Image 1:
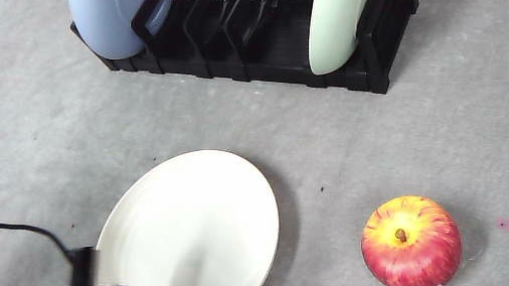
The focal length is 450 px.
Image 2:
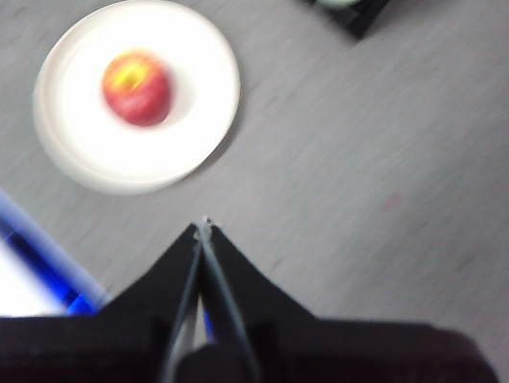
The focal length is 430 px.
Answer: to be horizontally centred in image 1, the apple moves left.
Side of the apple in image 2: left.
